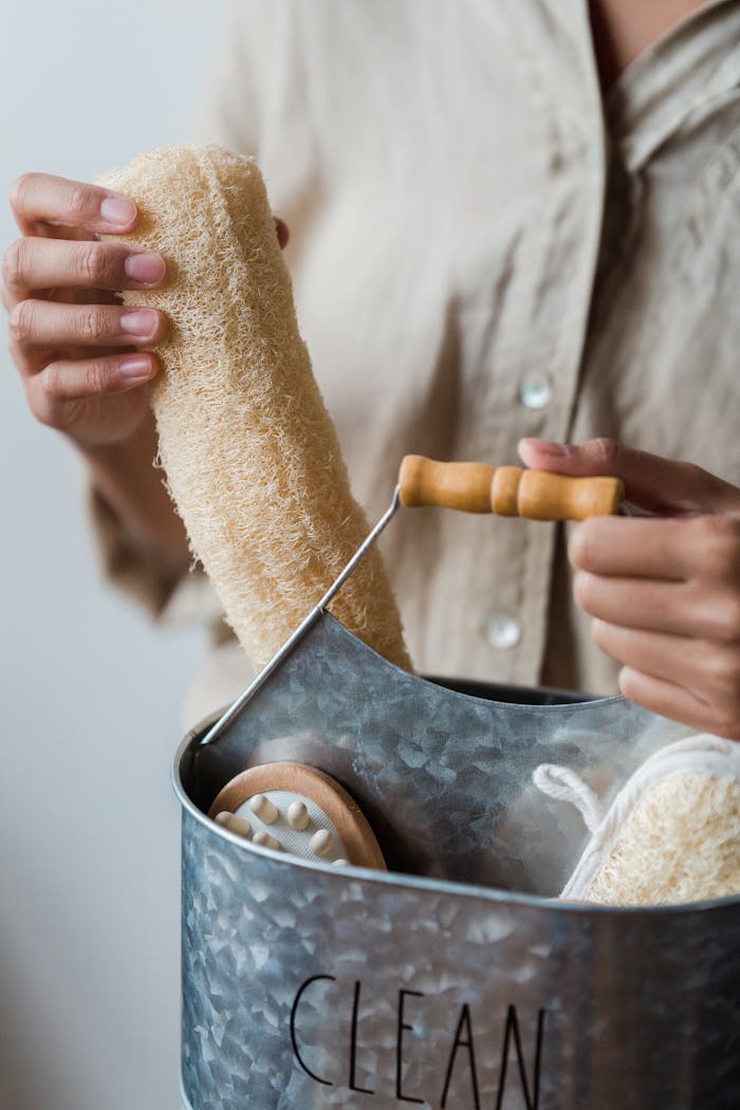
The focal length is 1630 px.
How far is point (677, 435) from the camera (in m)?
0.848
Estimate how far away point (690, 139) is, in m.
0.835
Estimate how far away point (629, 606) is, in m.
0.579
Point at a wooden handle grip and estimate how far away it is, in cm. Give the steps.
Pixel: (507, 491)
Endpoints: (399, 480), (621, 500)
Size in the image = √((621 - 399)² + (500 - 480)²) = 223 px
Real size ≈ 8.2 cm
Distance from the camera = focal length × real size / size in the image = 1630 × 8.2 / 223 = 59.9 cm
